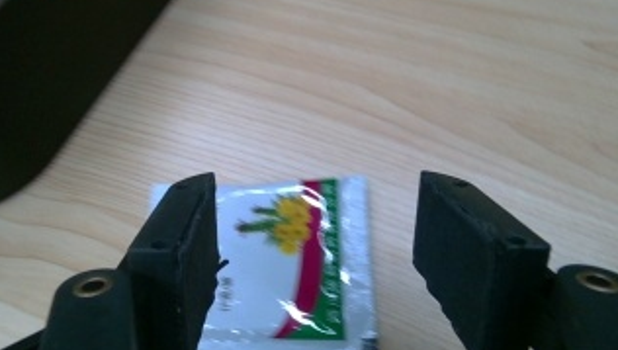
the sachet at [288, 270] camera distance (millimetres) = 152
the surface at [135, 96] z distance from camera (millimetres) = 198
d(the surface at [59, 53], the sachet at [288, 270]) (millimetres) = 129
depth of the surface at [59, 53] (millimetres) = 168
the surface at [403, 83] → the surface at [341, 280] length (millimetres) = 96
distance the surface at [135, 96] to the surface at [135, 262] (millimetres) = 152
